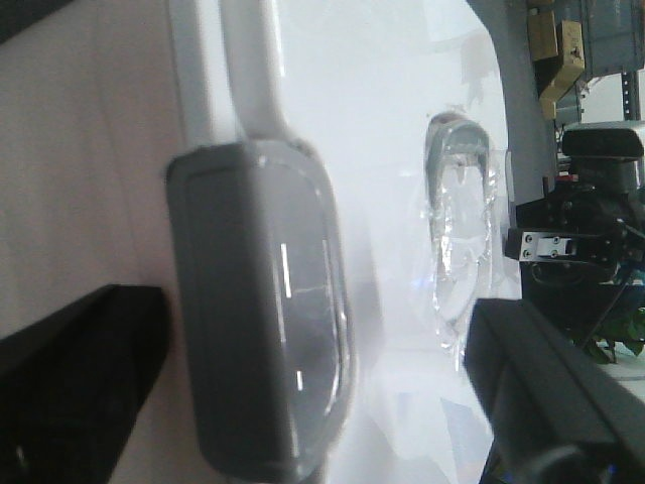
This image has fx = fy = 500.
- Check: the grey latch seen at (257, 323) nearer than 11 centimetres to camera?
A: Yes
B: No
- A
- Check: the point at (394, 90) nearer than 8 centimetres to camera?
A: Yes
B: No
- B
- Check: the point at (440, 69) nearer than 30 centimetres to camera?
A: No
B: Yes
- B
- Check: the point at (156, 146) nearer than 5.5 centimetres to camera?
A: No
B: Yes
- A
